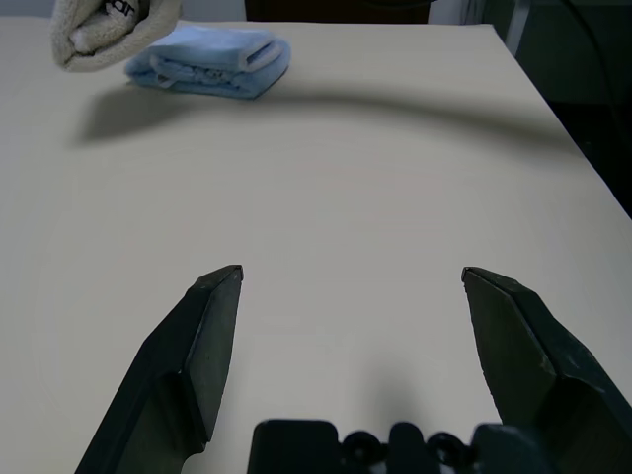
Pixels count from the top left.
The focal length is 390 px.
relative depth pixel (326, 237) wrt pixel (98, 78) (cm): -24.1
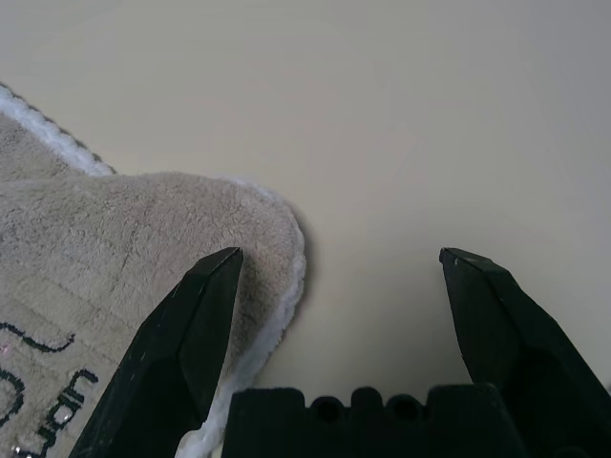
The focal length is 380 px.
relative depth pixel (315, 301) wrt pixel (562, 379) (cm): 7.4
